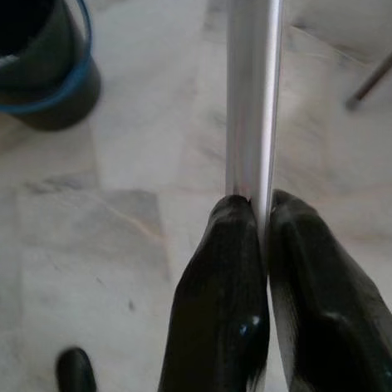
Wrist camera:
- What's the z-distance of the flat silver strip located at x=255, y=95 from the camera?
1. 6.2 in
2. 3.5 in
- 2
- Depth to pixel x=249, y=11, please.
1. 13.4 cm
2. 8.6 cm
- 2
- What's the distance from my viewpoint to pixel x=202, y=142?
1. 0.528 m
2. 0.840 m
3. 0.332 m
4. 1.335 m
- 2
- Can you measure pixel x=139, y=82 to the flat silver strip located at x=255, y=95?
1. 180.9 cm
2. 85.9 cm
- 2
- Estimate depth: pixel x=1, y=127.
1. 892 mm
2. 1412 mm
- 1
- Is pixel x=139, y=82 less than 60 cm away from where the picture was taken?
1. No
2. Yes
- 1
